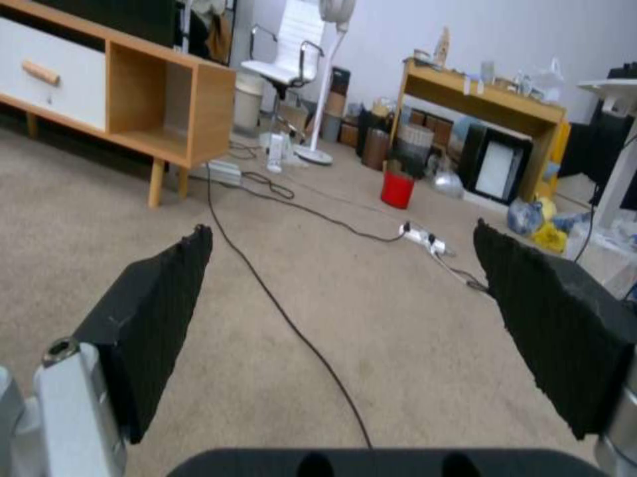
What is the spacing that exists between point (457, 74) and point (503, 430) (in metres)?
2.585

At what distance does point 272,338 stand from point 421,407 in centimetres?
32.8

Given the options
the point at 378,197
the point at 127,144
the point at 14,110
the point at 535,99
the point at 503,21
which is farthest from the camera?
the point at 503,21

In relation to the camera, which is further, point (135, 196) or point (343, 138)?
point (343, 138)

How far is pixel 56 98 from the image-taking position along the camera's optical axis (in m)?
1.012

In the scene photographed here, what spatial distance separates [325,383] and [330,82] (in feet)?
9.850

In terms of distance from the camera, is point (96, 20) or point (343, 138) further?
point (343, 138)

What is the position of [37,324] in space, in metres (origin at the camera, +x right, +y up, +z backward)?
(-0.499, -0.118, -0.565)

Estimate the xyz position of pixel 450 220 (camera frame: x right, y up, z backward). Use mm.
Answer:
(829, 79, -2036)

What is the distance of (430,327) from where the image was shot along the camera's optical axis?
918mm

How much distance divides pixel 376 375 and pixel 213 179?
1.043m

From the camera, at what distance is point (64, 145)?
1.292 m

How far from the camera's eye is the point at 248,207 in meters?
1.289

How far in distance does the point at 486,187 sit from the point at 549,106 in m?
0.667

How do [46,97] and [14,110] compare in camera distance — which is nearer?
[46,97]

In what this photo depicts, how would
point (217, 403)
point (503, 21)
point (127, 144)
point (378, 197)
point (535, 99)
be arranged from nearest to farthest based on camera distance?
point (217, 403)
point (127, 144)
point (378, 197)
point (535, 99)
point (503, 21)

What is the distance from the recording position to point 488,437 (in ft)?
2.104

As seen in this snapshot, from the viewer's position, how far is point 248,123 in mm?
2378

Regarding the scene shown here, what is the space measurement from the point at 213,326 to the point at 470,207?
2363 mm

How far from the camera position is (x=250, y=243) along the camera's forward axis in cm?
104.1

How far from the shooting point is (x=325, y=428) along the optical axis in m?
0.551

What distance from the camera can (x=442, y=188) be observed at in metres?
2.675

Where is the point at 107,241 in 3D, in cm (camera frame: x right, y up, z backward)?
(-55.1, -0.9, -83.3)
